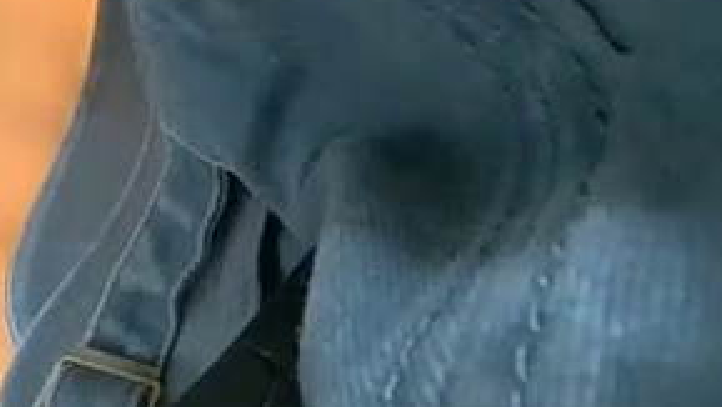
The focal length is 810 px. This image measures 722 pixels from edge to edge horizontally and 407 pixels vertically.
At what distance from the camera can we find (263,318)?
0.266ft

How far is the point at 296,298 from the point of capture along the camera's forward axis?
0.086 metres

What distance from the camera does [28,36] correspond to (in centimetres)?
23.0

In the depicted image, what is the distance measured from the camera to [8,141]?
0.777 feet

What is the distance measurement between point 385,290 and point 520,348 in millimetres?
15

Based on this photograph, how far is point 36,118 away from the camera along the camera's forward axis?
0.246m

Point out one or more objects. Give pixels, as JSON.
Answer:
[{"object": "denim", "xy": [480, 11]}]

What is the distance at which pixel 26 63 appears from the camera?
0.233m

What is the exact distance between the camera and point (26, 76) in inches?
9.25

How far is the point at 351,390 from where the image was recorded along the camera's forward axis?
0.066 m

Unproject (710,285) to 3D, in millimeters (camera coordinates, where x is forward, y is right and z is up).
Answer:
(61, 25, -6)

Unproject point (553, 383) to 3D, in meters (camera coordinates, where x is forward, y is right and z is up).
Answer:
(0.060, 0.013, -0.013)
